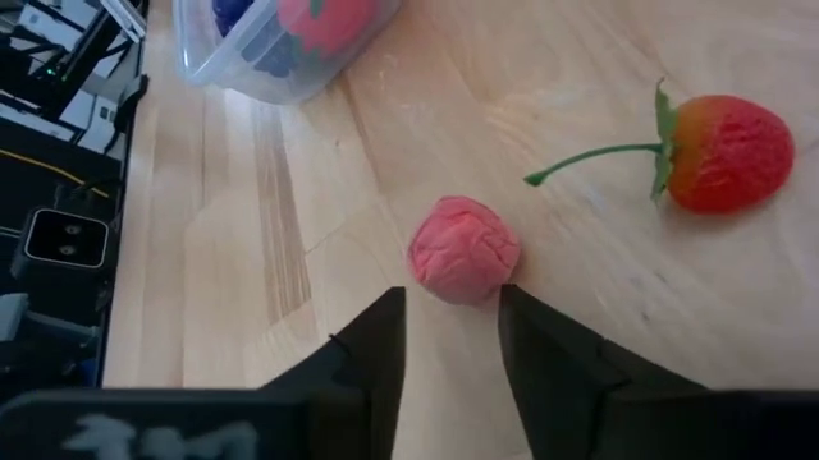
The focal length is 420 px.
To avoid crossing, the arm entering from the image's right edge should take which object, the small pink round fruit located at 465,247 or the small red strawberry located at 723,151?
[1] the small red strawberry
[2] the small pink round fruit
[1]
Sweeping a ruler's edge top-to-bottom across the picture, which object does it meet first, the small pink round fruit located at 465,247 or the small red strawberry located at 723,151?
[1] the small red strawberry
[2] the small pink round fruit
[1]
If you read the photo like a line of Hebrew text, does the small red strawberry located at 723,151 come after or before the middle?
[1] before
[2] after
[1]
